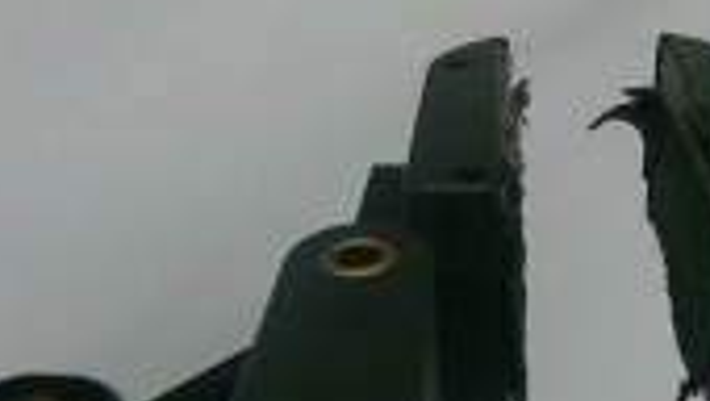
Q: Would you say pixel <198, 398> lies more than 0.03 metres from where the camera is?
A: Yep
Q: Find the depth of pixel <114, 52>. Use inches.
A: About 9.7 inches.
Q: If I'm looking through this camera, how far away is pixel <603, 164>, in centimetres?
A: 23.7 centimetres or so.
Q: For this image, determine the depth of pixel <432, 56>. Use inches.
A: Its depth is about 9.9 inches.
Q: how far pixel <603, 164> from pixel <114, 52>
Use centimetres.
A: approx 13.1 centimetres
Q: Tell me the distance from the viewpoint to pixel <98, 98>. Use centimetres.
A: It's 24.0 centimetres away.
